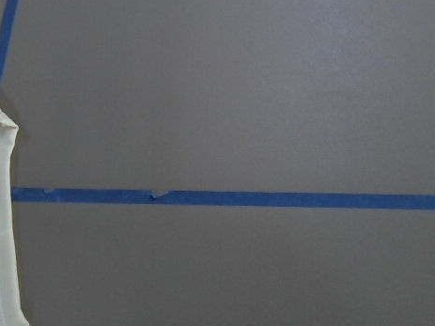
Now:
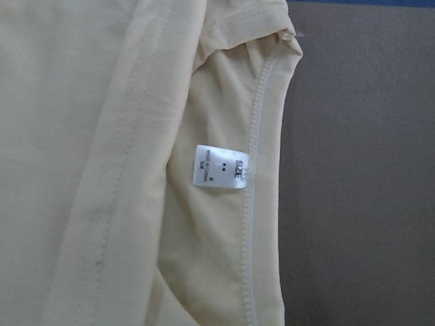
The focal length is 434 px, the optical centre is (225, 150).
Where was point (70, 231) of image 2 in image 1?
out of view
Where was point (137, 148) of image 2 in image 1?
out of view
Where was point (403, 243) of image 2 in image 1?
out of view
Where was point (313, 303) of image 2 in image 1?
out of view
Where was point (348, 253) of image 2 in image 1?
out of view
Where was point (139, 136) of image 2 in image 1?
out of view
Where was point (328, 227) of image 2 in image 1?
out of view
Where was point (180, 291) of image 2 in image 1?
out of view
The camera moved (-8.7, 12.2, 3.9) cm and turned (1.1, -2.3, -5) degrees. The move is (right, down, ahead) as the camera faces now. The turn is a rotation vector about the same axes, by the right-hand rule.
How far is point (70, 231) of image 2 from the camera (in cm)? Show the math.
Match in image 1: out of view, so can't triangulate
Estimated depth ≈ 17.9 cm
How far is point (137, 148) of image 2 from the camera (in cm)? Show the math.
Match in image 1: out of view, so can't triangulate
Estimated depth ≈ 18.9 cm
